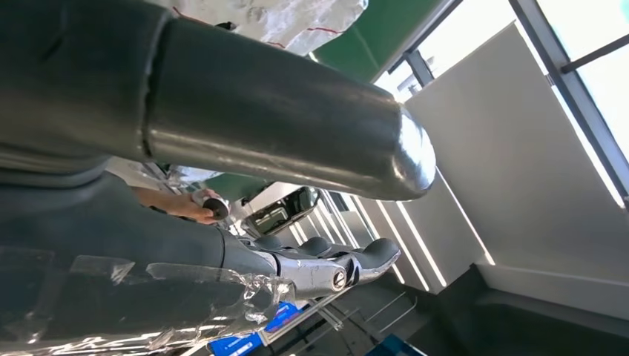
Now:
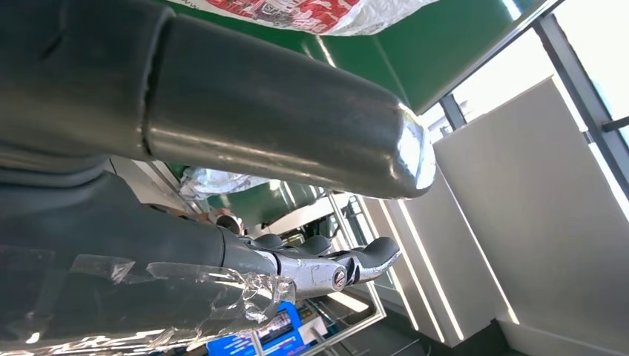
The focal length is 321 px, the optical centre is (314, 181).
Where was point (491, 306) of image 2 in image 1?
[470, 253]
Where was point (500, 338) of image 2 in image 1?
[478, 280]
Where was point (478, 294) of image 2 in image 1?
[457, 243]
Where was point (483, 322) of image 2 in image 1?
[463, 268]
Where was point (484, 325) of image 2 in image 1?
[464, 271]
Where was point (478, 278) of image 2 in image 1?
[456, 229]
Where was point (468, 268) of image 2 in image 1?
[446, 221]
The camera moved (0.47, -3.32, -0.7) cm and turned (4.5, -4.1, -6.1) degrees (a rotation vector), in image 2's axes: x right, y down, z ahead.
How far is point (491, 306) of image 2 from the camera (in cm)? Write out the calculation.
In image 1: (470, 253)
Lens distortion: small
With the camera's turn undone = (470, 253) rotated by (-4.5, 4.1, 6.1) degrees = (493, 302)
Shift in y = 302 - 306 = -4 px, too small to triangulate
Depth by eye ≈ 226.3 cm
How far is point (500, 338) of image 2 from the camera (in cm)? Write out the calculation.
In image 1: (478, 280)
Lens distortion: small
With the camera's turn undone = (478, 280) rotated by (-4.5, 4.1, 6.1) degrees = (500, 333)
Shift in y = 333 - 338 = -5 px, too small to triangulate
Depth by eye ≈ 226.2 cm
